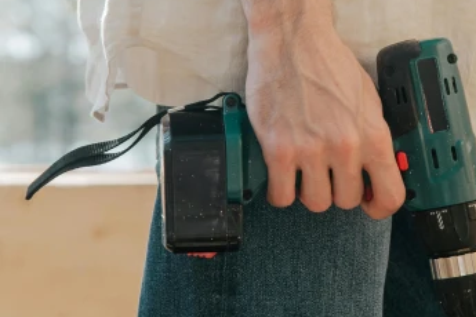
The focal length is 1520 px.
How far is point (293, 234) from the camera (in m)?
0.955
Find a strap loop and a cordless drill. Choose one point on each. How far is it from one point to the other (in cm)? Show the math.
Strap loop: pixel (105, 149), depth ≈ 99.8 cm
Cordless drill: pixel (424, 166), depth ≈ 97.4 cm
Gap across the image ≈ 20.8 cm
Depth gap = 99.8 - 97.4 = 2.4 cm
Straight-line distance = √(gap across the image² + depth gap²) = √(20.8² + 2.4²) = 20.9 cm
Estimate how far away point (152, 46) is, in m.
0.972
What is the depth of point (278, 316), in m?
0.940
